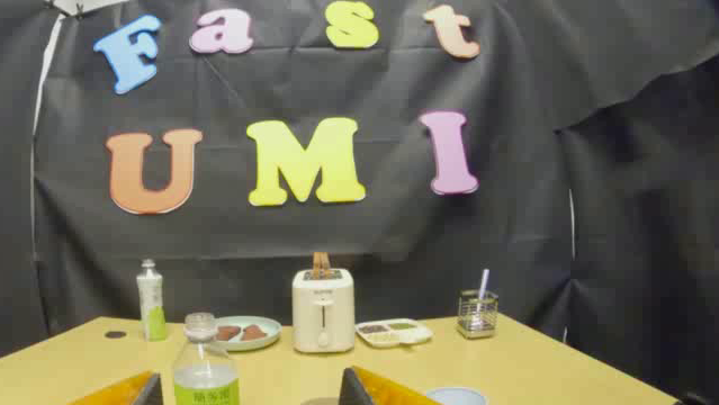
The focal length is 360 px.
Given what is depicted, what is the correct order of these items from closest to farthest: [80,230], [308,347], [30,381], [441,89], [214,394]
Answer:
[214,394] < [30,381] < [308,347] < [80,230] < [441,89]

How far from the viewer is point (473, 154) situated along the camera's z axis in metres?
1.122

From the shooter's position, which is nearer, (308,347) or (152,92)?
(308,347)

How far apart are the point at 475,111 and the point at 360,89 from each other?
388 millimetres

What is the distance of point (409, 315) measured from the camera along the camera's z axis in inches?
40.12

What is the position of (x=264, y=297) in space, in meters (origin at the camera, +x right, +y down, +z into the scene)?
(-0.254, 0.303, 0.948)

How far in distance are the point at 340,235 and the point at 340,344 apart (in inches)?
16.31

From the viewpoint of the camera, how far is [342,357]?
638 mm

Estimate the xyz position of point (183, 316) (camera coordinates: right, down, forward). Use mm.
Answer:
(-483, 372, 889)

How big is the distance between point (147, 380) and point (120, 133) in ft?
3.576

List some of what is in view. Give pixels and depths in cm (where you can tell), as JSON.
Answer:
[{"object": "wire holder", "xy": [478, 314]}, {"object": "white tray", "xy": [393, 334], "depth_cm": 72.8}, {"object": "clear plastic bottle", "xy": [208, 399]}, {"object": "pale blue cup", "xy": [459, 401], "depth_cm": 32.0}, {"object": "cream toaster", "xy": [323, 309], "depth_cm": 66.6}]

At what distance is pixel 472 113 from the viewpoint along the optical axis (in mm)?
1127

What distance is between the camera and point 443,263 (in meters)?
1.059

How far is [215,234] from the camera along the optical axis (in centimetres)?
95.1

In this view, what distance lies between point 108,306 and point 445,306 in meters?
1.020

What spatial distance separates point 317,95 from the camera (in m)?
1.050

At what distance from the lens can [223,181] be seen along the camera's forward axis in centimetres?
98.2

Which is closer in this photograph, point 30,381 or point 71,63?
point 30,381
